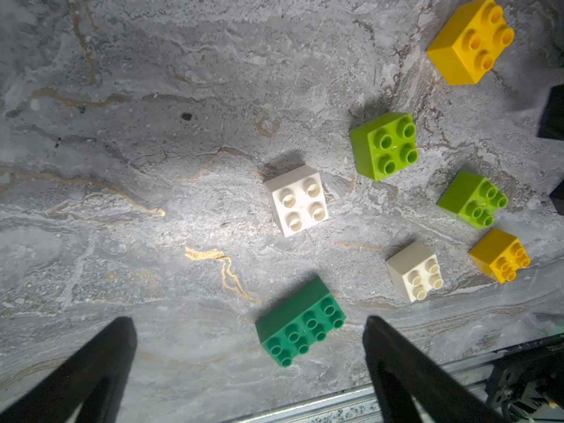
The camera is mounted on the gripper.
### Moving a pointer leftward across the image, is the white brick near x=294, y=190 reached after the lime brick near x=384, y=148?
yes

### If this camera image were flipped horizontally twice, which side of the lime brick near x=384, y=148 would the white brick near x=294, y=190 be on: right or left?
left

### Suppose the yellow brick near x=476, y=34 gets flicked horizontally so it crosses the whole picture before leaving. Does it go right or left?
left

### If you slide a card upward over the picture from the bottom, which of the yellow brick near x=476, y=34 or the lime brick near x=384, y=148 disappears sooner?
the lime brick

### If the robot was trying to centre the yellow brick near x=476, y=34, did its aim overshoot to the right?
no

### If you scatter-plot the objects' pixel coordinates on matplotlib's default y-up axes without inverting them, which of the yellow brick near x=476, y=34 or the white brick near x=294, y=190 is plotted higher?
the white brick

